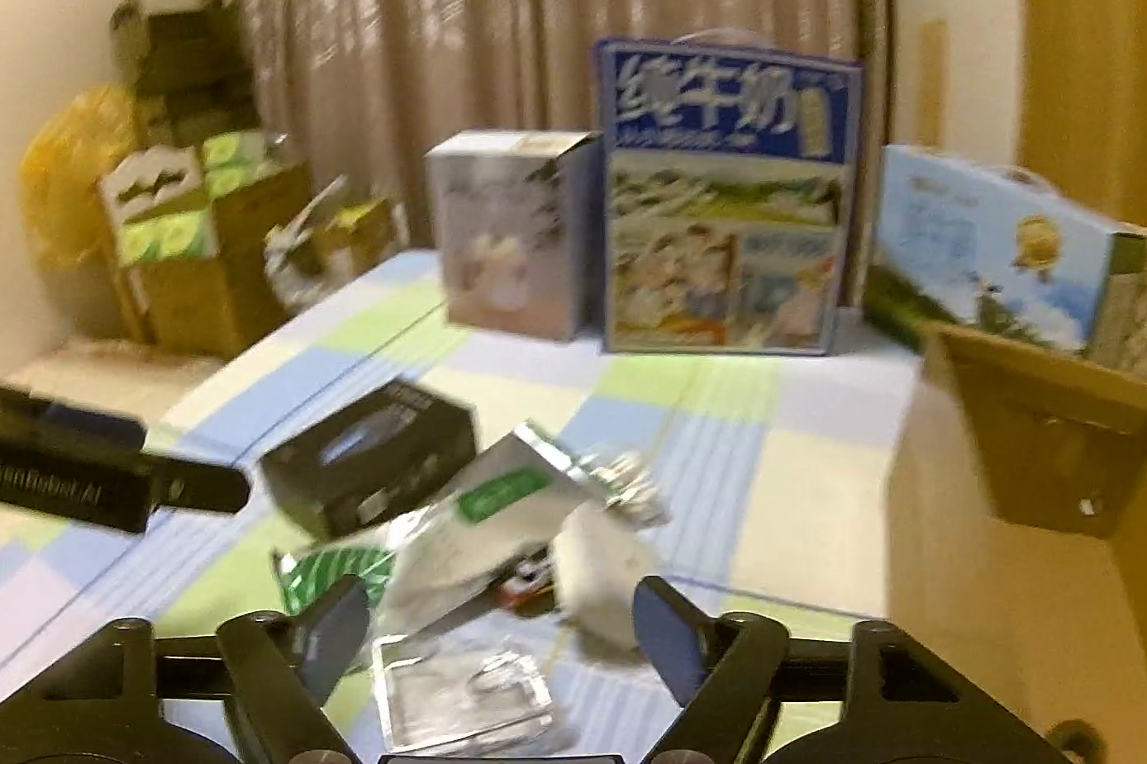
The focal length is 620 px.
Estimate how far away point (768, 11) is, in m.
1.051
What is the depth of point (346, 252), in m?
1.151
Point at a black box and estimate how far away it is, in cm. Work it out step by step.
Pixel: (370, 462)
Edge pixels: (284, 512), (467, 408)
Size in pixels = √((467 − 284)² + (512 − 408)²) = 210 px
Actual size ≈ 13.7 cm
Depth = focal length × actual size ÷ size in pixels = 620 × 13.7 ÷ 210 = 40.4 cm
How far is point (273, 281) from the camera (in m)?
1.174
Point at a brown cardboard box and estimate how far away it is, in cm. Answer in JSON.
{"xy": [1027, 473], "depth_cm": 30.2}
